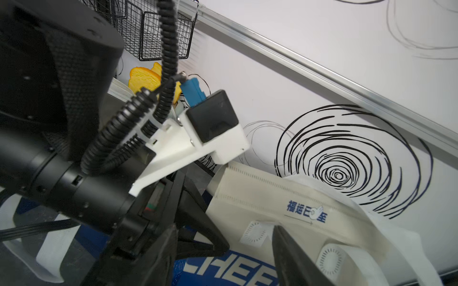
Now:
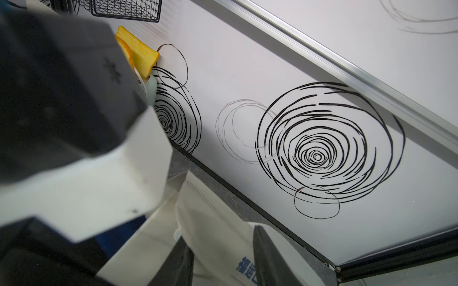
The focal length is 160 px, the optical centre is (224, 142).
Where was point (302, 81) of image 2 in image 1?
[318, 103]
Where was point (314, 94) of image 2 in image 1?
[332, 115]
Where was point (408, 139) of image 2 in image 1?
[436, 159]
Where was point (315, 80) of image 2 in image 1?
[331, 102]
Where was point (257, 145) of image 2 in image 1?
[276, 164]
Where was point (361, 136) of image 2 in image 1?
[384, 156]
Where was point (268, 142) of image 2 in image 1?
[288, 160]
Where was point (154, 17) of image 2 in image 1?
[185, 54]
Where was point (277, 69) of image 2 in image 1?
[294, 93]
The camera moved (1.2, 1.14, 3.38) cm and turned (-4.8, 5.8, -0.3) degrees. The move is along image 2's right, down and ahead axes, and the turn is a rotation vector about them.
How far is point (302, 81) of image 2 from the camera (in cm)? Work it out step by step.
Same point in image 1: (318, 103)
Lens distortion: small
Corrected for the turn = (318, 103) rotated by (4.8, -5.8, 0.3) degrees = (299, 91)
Parallax in y = 91 - 81 = 10 px
Pixels from centre = 91 - 142 = -51 px
Depth = (focal length × move down - pixels from centre × move ahead) / parallax = (160 × 1.14 - (-51) × 3.38) / 10 = (182.4 - (-172.38)) / 10 = 354.78 / 10 = 35.5 cm
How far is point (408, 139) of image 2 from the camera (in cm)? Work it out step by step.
Same point in image 1: (436, 159)
Lens distortion: small
Corrected for the turn = (436, 159) rotated by (4.8, -5.8, 0.3) degrees = (396, 145)
Parallax in x = 396 - 408 = -12 px
Pixels from centre = 396 - 224 = 172 px
Depth = (focal length × move right - pixels from centre × move ahead) / parallax = (160 × 1.2 - 172 × 3.38) / (-12) = (192 - 581.36) / (-12) = -389.36 / (-12) = 32.4 cm
